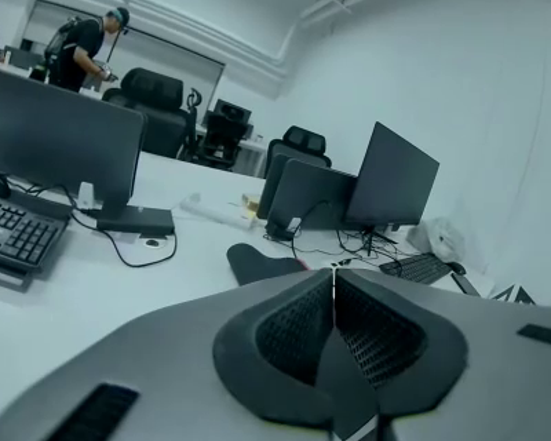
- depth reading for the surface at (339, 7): 1.588 m
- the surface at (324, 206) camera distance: 0.756 m
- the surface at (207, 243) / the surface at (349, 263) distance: 0.426 m
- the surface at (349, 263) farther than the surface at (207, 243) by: 0.095 m
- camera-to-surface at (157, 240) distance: 0.499 m
